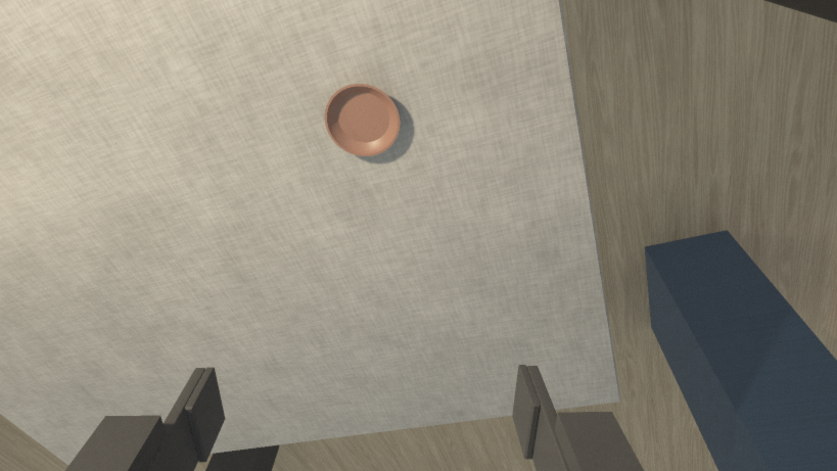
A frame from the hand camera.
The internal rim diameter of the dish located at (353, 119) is 60 millimeters.
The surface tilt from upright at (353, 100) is 89°.
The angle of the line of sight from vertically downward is 35°.
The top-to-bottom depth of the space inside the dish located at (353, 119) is 8 millimeters.
